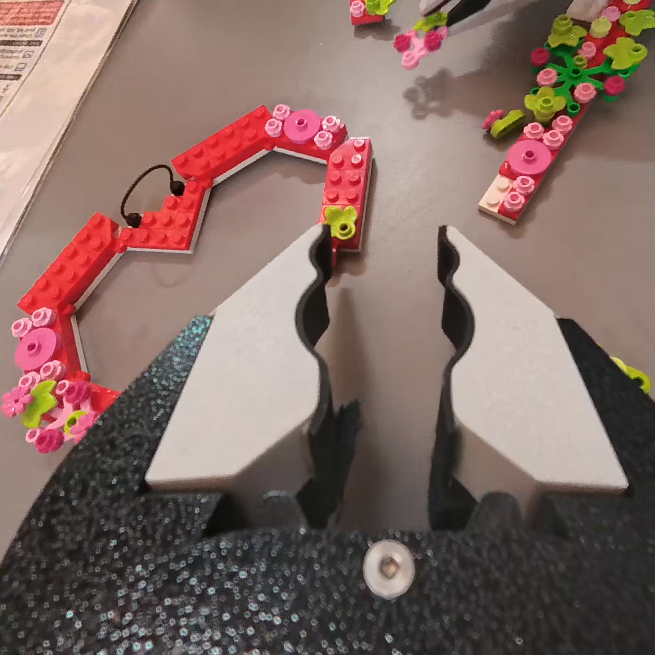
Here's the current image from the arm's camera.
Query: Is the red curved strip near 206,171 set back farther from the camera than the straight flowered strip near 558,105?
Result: yep
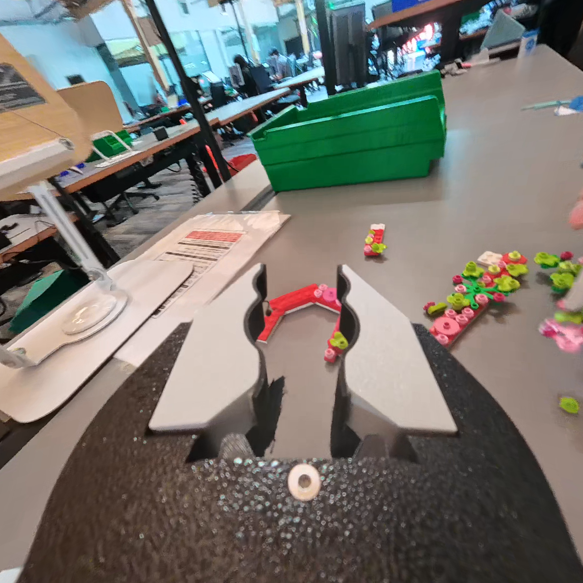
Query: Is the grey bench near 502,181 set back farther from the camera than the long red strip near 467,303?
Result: yep
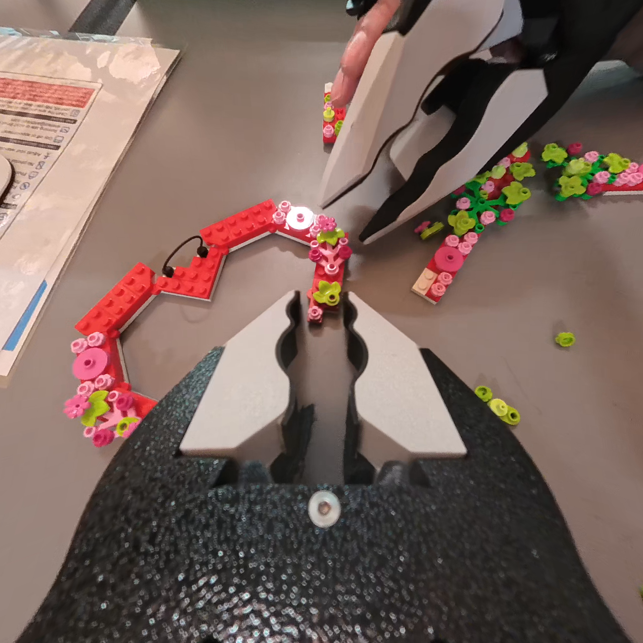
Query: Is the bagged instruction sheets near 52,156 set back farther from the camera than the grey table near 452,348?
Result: yep
